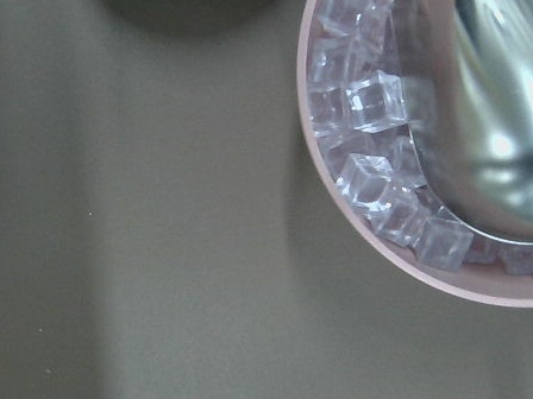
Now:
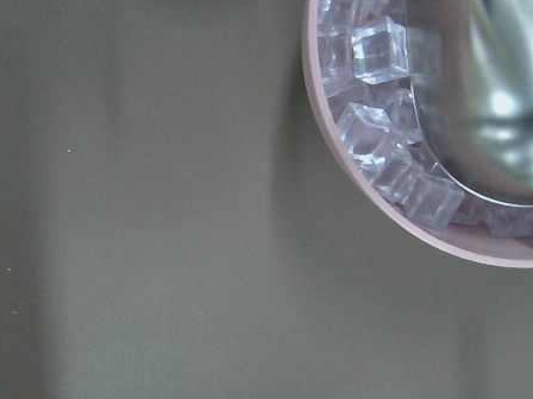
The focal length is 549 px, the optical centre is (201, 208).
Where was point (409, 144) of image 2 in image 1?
[416, 187]
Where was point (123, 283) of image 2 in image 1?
[148, 338]
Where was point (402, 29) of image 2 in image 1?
[396, 78]
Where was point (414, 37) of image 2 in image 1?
[409, 85]
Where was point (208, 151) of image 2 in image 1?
[222, 205]
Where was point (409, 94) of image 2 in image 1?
[409, 140]
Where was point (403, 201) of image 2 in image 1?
[415, 244]
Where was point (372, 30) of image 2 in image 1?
[368, 82]
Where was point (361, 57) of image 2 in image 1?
[359, 108]
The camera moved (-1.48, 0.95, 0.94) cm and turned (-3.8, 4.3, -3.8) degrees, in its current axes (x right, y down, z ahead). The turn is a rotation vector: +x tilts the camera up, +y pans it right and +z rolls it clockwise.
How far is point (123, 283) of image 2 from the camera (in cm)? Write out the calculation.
Match in image 1: (148, 338)
Lens distortion: small
Without the rotation = (148, 338) rotated by (3.8, -4.3, 3.8) degrees = (100, 296)
Disparity in x = 100 - 123 = -23 px
Pixels from centre = 100 - 201 = -101 px
Depth = (focal length * move right - pixels from centre * move ahead) / disparity = (549 * (-1.48) - (-101) * 0.94) / (-23) = (-812.52 - (-94.94)) / (-23) = -717.58 / (-23) = 31.2 cm
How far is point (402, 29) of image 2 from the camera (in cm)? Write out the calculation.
Match in image 1: (396, 78)
Lens distortion: small
Without the rotation = (396, 78) rotated by (3.8, -4.3, 3.8) degrees = (363, 54)
Disparity in x = 363 - 402 = -39 px
Pixels from centre = 363 - 201 = 162 px
Depth = (focal length * move right - pixels from centre * move ahead) / disparity = (549 * (-1.48) - 162 * 0.94) / (-39) = (-812.52 - 152.28) / (-39) = -964.8 / (-39) = 24.7 cm
